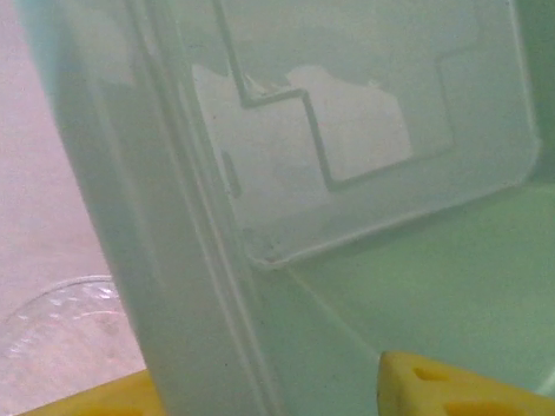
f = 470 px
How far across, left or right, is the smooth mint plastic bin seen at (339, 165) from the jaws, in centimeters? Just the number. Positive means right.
2.5
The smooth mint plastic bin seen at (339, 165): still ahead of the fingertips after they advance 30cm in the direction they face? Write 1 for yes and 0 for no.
0
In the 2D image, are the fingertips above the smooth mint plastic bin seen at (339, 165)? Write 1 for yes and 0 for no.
0
